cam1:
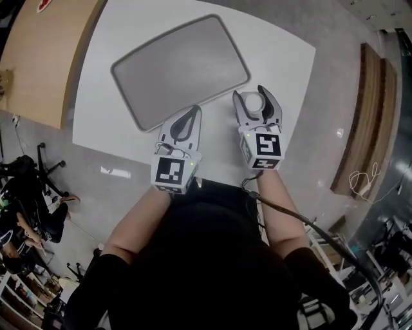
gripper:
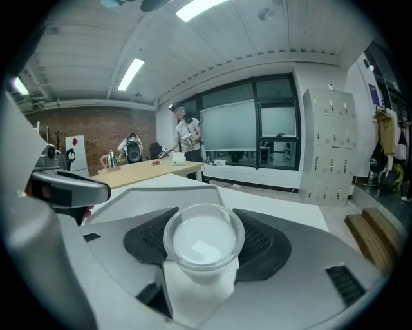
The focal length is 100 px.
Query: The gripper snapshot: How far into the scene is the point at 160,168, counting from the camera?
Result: Approx. 0.94 meters
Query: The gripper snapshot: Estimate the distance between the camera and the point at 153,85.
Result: Approx. 2.31 meters
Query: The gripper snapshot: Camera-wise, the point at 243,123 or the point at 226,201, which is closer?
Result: The point at 226,201
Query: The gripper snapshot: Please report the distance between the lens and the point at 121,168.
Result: Approx. 1.02 meters
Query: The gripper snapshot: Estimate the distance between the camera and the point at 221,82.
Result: Approx. 2.15 meters
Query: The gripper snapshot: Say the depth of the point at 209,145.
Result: Approx. 2.96 meters
